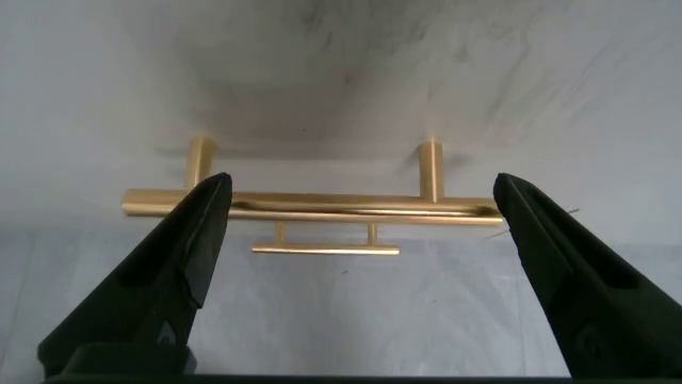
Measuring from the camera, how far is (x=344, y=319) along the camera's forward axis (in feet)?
1.63

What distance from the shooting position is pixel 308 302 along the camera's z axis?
504 millimetres

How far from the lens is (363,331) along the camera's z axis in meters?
0.49

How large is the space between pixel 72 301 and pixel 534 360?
681 millimetres

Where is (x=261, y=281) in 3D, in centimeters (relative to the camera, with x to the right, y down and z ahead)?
(-11.5, 13.1, 51.4)

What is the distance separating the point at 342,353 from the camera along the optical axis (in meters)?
0.49

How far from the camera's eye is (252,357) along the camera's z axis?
0.49 m

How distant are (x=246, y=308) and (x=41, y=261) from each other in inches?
13.07

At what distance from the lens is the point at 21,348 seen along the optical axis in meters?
0.51

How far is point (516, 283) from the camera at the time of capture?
0.51 meters

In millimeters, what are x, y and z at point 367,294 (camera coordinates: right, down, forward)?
(41, 148, 504)

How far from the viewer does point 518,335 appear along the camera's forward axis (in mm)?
490

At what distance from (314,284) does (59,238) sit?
406mm

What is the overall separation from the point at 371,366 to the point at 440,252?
18.9 centimetres

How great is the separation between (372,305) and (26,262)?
534mm

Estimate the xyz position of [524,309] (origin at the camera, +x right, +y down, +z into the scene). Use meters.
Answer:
(0.268, 0.169, 0.497)

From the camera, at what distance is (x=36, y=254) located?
0.53 m

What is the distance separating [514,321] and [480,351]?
0.215 ft
